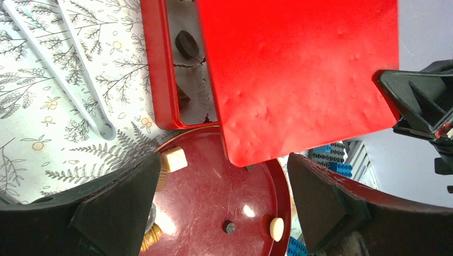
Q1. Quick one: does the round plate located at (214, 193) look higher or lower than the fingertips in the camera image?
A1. lower

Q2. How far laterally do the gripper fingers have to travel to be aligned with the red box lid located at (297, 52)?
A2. right by 6.8 cm

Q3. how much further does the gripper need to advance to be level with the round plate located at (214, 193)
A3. about 6.4 cm

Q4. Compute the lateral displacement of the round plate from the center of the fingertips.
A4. left by 1.7 cm

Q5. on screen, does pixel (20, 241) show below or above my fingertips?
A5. below

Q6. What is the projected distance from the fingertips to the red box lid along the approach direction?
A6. about 11.5 cm

